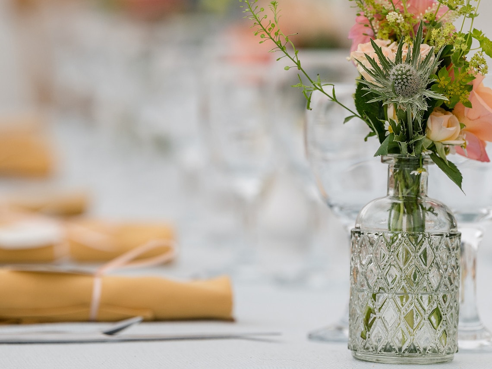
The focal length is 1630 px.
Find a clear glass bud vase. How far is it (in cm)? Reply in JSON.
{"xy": [405, 273], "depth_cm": 93.1}
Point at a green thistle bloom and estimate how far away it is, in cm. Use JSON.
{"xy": [402, 79], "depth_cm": 91.3}
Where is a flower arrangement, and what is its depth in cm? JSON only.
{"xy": [409, 32], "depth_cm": 93.4}
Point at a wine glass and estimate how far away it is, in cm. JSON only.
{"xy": [485, 200], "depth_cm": 102.5}
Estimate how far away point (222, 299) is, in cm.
108.9
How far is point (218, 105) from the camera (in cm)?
134.8
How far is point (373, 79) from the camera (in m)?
0.928
